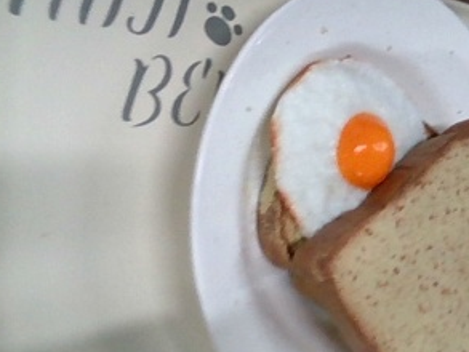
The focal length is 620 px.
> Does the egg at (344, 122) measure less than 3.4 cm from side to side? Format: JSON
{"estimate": false}
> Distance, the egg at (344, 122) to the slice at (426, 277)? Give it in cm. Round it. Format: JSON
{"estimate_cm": 8}
